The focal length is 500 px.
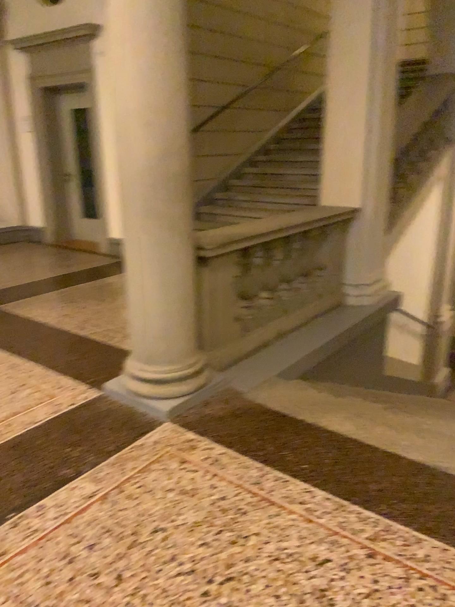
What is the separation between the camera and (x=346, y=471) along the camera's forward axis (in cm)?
229

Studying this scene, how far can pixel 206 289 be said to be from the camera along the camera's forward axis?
3062 mm

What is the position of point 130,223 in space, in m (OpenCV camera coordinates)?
(-0.51, -0.39, 2.66)

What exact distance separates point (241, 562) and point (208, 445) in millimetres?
740

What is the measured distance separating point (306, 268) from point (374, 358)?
3.85ft

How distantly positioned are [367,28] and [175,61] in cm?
243

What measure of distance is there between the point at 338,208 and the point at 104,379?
95.7 inches

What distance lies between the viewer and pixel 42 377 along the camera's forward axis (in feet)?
10.7

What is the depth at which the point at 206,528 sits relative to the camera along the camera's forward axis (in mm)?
1973

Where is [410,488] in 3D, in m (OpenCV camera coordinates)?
(0.79, 0.83, 2.18)

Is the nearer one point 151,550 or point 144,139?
point 151,550

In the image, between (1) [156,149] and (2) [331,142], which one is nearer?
(1) [156,149]

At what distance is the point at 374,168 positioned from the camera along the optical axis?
438 cm

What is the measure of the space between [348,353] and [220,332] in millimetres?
1555

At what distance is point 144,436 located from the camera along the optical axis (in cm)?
258

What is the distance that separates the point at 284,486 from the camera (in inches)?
86.9

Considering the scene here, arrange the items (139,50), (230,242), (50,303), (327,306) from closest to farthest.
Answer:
(139,50)
(230,242)
(327,306)
(50,303)

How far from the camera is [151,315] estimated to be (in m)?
2.78

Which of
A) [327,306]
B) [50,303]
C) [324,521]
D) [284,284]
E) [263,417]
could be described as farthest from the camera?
[50,303]

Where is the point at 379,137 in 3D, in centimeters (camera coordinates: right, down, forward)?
(131, -136, 432)

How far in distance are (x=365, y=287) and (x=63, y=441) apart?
315 cm

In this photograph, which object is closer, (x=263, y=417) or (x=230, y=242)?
(x=263, y=417)

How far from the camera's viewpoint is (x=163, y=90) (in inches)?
95.9
